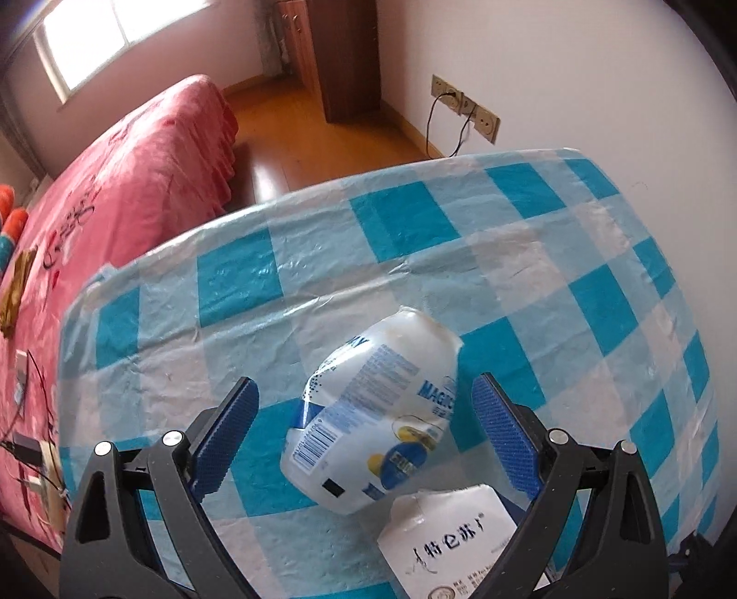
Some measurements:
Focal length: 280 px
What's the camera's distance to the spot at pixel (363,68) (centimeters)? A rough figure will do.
102 centimeters
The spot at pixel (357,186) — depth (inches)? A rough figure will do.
7 inches
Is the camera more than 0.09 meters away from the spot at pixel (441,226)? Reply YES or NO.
YES
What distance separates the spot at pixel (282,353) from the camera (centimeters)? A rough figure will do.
14 centimeters
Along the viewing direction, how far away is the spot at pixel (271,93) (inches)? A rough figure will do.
58 inches
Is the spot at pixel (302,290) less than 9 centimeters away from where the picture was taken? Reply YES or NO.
NO
